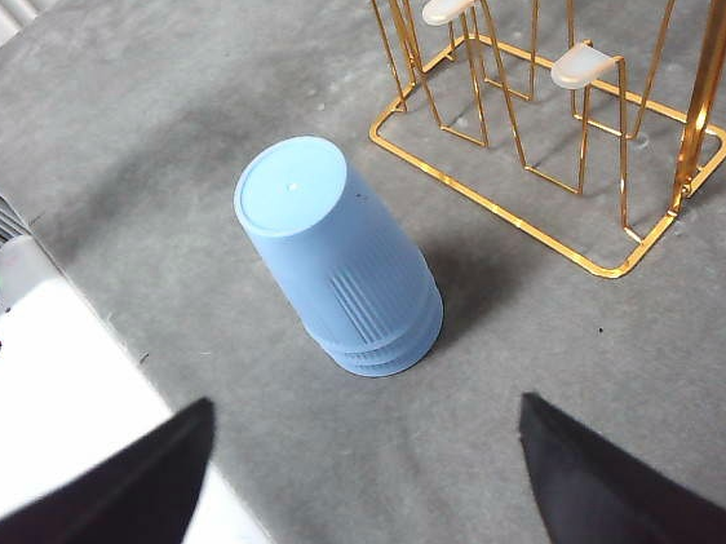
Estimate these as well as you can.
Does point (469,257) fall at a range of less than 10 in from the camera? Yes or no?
No.

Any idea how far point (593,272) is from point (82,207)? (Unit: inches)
17.4 in.

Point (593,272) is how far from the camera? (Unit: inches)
13.9 in.

